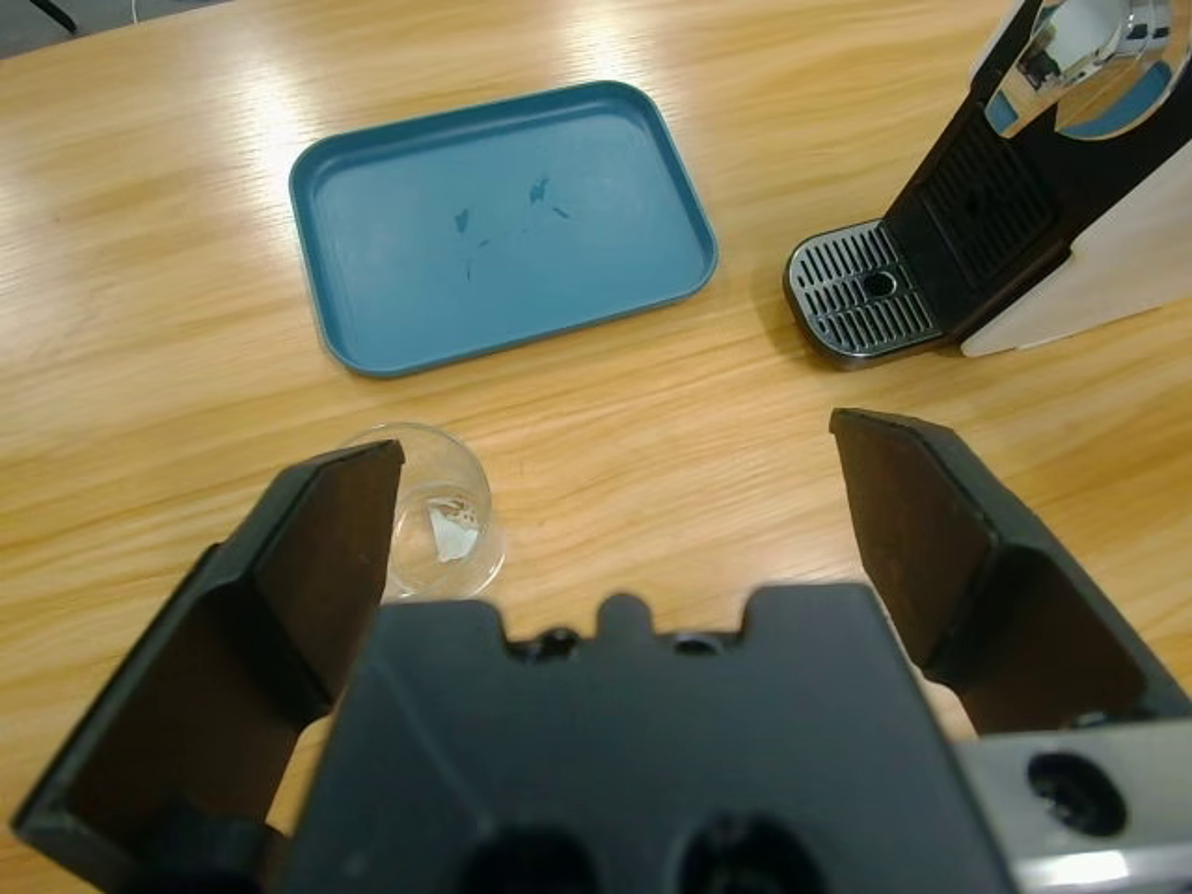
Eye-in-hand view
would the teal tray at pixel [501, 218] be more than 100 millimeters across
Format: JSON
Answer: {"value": true}
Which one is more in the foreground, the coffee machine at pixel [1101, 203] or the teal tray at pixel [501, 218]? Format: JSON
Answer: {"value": "coffee machine"}
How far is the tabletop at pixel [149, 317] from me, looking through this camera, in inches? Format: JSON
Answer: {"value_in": 13}
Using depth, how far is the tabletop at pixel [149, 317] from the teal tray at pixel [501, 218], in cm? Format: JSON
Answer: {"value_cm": 21}
